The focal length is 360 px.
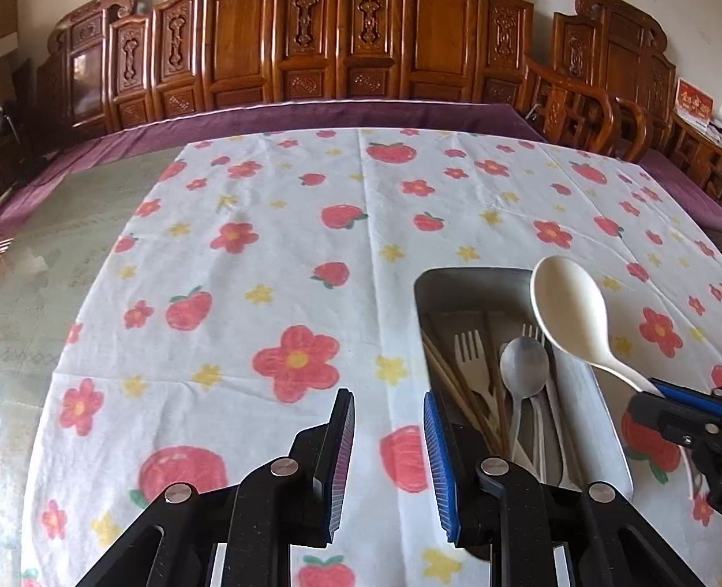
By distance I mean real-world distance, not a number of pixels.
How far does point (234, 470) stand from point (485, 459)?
0.195 m

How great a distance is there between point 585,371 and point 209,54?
54.91 inches

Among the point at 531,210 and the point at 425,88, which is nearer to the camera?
the point at 531,210

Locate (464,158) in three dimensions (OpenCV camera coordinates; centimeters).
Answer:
(16.5, -22.1, 53.0)

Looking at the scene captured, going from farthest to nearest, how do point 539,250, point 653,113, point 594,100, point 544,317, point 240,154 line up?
point 653,113 → point 594,100 → point 240,154 → point 539,250 → point 544,317

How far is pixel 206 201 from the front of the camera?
1.436 feet

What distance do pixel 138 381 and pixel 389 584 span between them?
0.819 feet

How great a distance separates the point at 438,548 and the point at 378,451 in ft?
0.259

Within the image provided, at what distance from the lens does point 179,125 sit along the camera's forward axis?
3.270 feet

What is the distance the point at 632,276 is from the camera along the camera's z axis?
35.1 centimetres

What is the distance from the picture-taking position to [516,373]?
9.47 inches

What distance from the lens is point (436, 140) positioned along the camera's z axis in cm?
57.3

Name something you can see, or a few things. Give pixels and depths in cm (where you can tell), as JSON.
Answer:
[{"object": "flowered tablecloth", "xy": [287, 242], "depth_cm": 37.4}, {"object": "carved wooden bench", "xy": [333, 34], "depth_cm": 97.7}, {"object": "steel spoon", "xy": [524, 363], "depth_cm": 24.3}, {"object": "worktop", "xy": [45, 242]}, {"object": "tray", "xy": [452, 283], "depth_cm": 27.7}, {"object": "fork", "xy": [472, 358], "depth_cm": 26.3}]

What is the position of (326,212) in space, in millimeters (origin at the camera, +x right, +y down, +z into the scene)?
(-42, -95, 411)

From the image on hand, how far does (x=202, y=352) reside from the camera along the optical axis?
0.912 ft

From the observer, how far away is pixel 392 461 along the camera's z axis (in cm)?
22.0

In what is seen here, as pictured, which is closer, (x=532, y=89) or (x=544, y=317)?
(x=544, y=317)

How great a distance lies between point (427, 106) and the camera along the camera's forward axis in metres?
1.036
